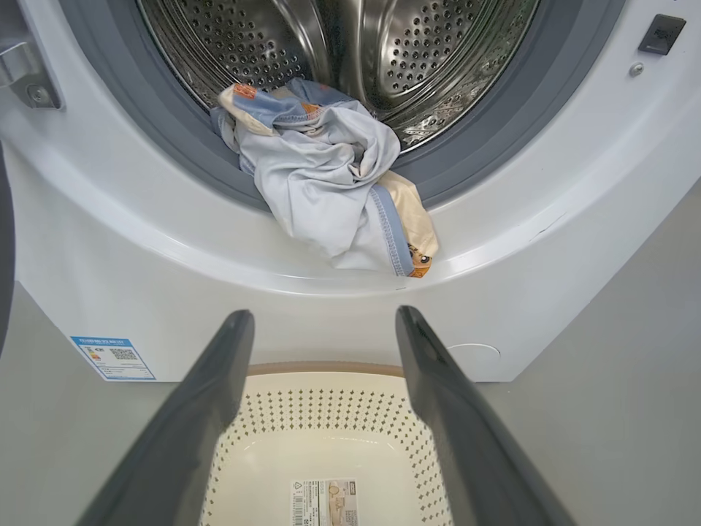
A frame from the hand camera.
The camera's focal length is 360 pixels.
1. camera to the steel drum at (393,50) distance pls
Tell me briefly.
Estimated at 513 mm.
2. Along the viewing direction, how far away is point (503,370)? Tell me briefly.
It's about 501 mm away.
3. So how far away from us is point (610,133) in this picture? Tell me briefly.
256 mm, roughly.
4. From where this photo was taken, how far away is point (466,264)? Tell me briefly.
I'd estimate 331 mm.
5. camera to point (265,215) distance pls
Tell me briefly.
Its depth is about 292 mm.
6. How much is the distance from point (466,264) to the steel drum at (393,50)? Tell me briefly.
roughly 362 mm
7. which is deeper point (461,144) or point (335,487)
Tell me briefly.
Point (335,487) is the more distant one.
